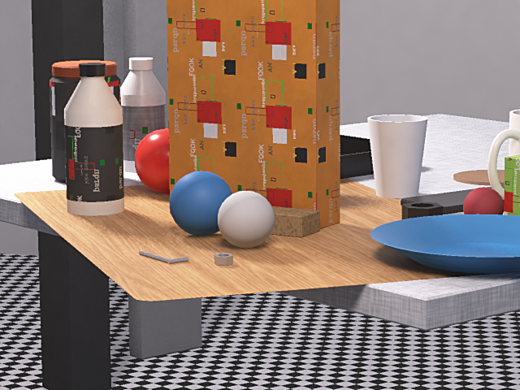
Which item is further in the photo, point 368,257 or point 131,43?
point 131,43

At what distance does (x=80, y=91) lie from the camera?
6.395 ft

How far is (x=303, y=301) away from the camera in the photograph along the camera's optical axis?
173.85 inches

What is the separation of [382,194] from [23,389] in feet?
5.736

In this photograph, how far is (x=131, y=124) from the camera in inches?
88.48

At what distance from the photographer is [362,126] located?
269.0 cm

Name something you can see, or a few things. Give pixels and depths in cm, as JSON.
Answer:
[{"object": "nut", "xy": [223, 259], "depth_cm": 168.6}, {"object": "ball", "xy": [245, 219], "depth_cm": 174.0}]

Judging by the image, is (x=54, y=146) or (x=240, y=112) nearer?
(x=240, y=112)

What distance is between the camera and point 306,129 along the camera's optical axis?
6.062 feet

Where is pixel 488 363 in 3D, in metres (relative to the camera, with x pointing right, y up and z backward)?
(0.490, -0.361, -3.817)

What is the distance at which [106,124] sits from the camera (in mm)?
1943

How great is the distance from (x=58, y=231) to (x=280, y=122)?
25.9cm

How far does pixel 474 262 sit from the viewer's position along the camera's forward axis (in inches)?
63.62

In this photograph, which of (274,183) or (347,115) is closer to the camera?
(274,183)

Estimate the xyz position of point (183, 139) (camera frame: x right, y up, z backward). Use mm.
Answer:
(-83, 60, -1934)

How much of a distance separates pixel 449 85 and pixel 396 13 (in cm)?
23.0

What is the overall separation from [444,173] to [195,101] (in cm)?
44.1

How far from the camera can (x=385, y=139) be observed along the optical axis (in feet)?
6.682
